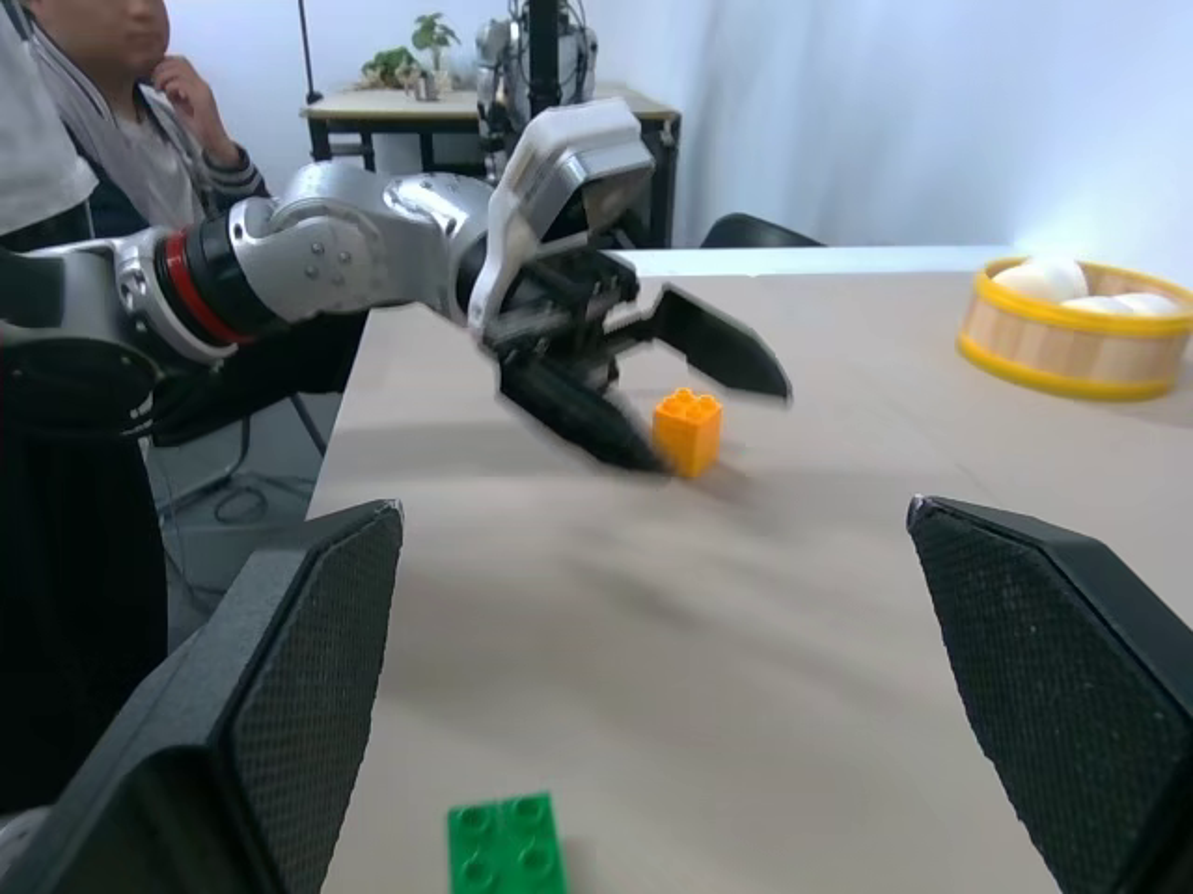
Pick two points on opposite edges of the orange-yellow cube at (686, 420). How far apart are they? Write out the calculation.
Real size ≈ 5.0 cm
Opposite edges: (681, 475), (690, 388)
Size in pixels = √((690 - 681)² + (475 - 388)²) = 87 px
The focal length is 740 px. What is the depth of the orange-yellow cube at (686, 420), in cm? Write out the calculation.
Distance from the camera = focal length · real size / size in pixels = 740 · 5.0 / 87 = 42.5 cm
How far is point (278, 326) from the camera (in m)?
0.35
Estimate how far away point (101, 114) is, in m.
1.00
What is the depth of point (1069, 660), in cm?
7.0
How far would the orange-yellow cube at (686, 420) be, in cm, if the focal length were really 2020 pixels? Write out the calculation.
Distance from the camera = focal length · real size / size in pixels = 2020 · 5.0 / 87 = 116.1 cm
